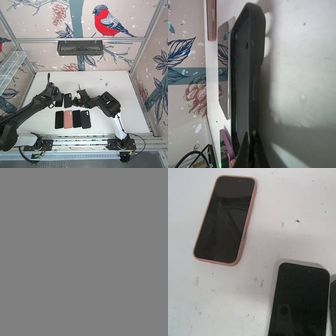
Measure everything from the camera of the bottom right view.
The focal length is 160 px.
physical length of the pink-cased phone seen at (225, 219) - 0.148 m.
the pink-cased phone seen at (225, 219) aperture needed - 0.076 m.
